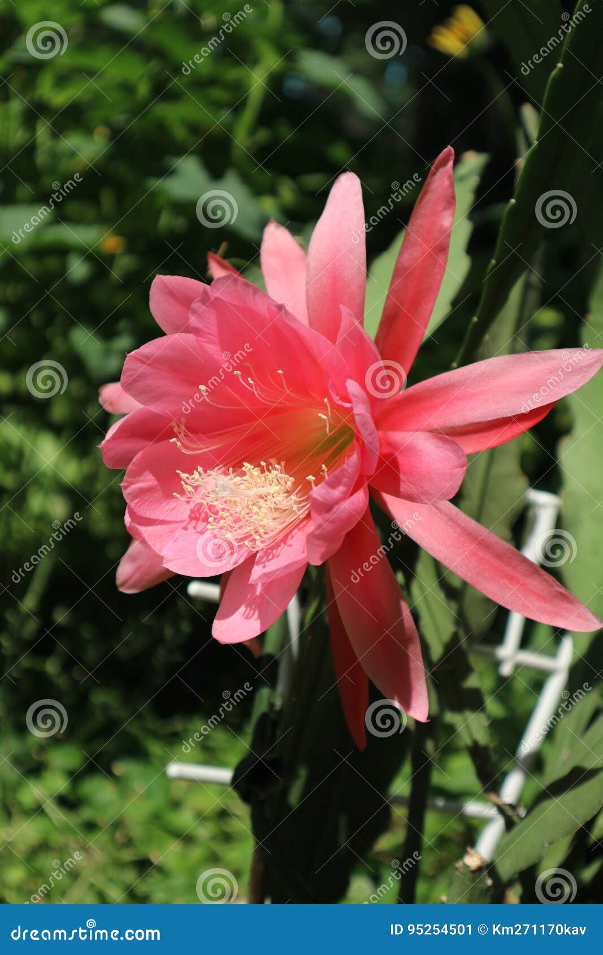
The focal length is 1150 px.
Question: Judging by the image, how wide do you think the white metal pipe located at (528, 744) is? Reply in plain English.
Answer: It measures about 0.7 centimetres.

Question: What's the actual width across the white metal frame located at (498, 653)? Reply in plain English.
Answer: I'd put it at 14.0 centimetres.

Question: Which sits closer to the camera, the narrow pink petal located at (420, 267) or the white metal frame located at (498, 653), in this frame? Reply in plain English.
Answer: Going with the narrow pink petal.

Question: Depth reading at the green leaf located at (456, 253)? Reply in plain English.
Answer: Roughly 37.3 centimetres.

Question: how long is the narrow pink petal located at (420, 267) actually, not in the image
Reply in plain English.
Answer: Roughly 6.2 centimetres at its longest.

